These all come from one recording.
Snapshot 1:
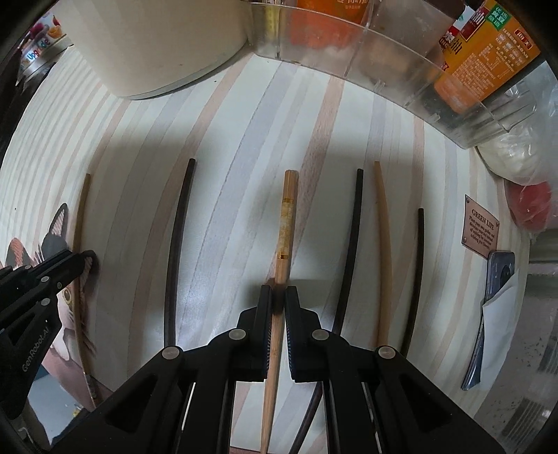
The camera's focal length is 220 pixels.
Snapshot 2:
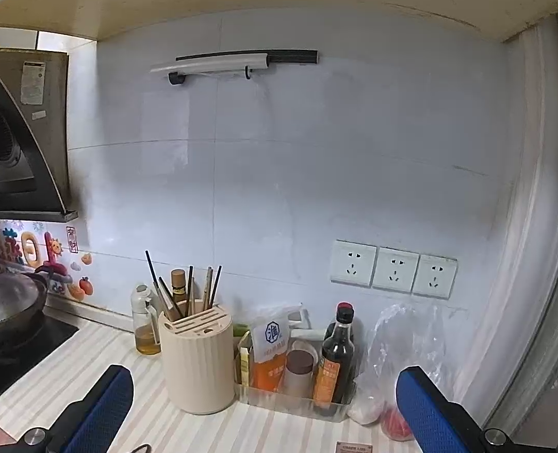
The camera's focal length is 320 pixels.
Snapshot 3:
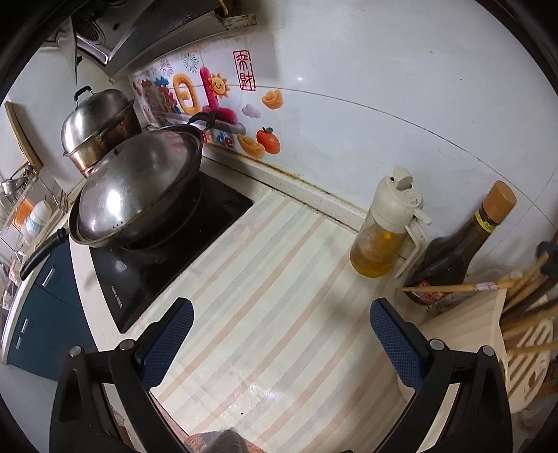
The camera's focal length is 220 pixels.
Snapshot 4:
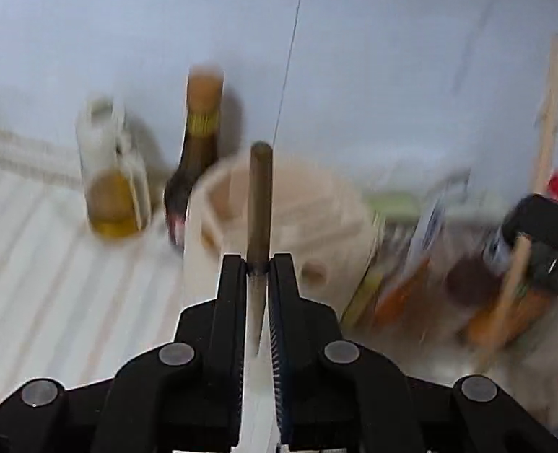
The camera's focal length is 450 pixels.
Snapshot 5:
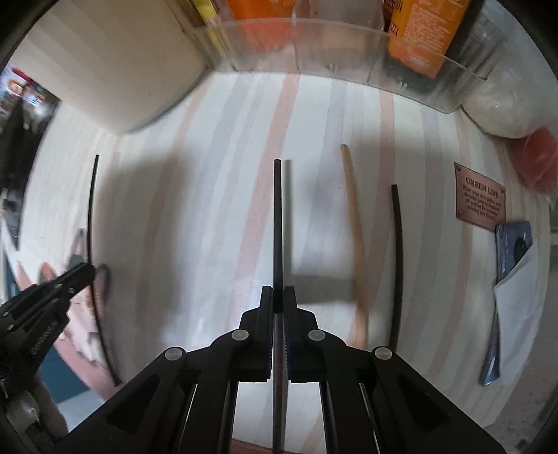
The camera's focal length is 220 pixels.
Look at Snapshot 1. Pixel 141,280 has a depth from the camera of 11.5 cm.
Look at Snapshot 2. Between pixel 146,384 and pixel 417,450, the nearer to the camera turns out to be pixel 417,450.
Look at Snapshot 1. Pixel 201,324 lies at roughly 11.5 cm from the camera.
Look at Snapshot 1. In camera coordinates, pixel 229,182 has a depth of 12.2 cm.
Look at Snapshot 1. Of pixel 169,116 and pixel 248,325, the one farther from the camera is pixel 169,116.
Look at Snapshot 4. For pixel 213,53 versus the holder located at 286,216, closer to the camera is the holder located at 286,216.
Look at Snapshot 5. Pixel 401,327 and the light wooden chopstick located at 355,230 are 7.1 cm apart.
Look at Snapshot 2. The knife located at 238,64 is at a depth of 55.4 cm.
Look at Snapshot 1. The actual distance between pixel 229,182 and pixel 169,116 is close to 7.5 cm.
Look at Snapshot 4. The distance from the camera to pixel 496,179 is 46.7 cm.
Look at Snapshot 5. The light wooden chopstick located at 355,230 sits 12.5 cm from the camera.
